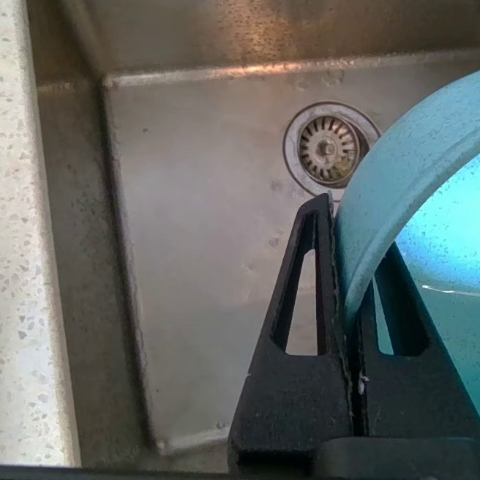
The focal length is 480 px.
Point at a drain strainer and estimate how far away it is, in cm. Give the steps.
Position in the image: (331, 135)
Edges: (300, 183), (348, 106)
Size in the image = √((348 - 300)² + (183 - 106)²) = 91 px
Physical size ≈ 9.6 cm
Depth = focal length × physical size / size in the image = 480 × 9.6 / 91 = 50.6 cm
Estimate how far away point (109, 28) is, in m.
0.37
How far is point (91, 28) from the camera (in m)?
0.36
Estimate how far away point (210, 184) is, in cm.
47.2
